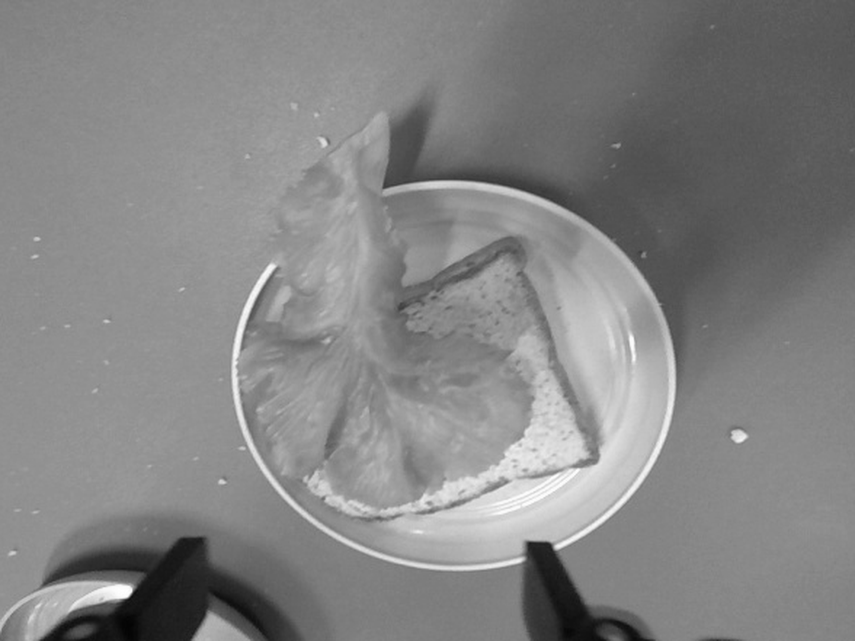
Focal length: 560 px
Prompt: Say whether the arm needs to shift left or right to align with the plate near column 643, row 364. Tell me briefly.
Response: Confirmed: right.

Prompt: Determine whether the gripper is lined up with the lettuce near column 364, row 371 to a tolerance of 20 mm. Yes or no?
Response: no

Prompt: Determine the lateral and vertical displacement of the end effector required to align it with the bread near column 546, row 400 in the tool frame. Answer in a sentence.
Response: Move 74 mm to the right and 26 mm up to align with the bread near column 546, row 400.

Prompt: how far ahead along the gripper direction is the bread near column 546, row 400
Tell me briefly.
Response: 96 mm forward.

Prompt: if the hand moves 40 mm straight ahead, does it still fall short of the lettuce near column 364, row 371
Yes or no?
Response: yes

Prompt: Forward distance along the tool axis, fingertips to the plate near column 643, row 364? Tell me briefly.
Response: Close to 91 mm.

